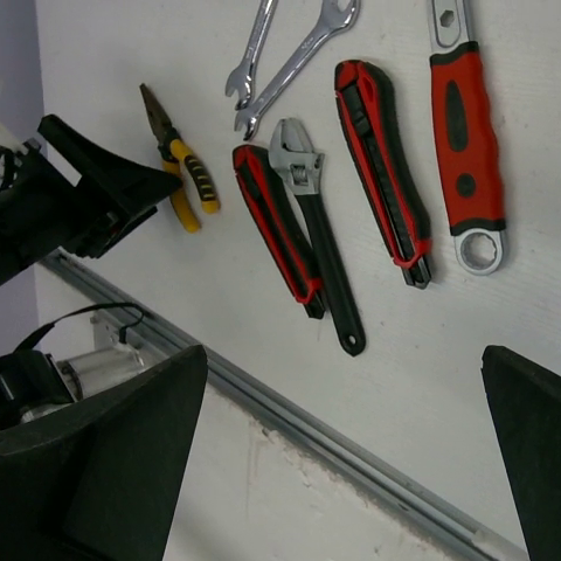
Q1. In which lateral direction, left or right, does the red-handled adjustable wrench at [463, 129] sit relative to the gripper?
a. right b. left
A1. a.

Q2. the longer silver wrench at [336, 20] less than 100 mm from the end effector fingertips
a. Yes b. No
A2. b.

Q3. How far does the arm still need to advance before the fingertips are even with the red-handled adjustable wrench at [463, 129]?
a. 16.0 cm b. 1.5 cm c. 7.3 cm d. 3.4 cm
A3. a.

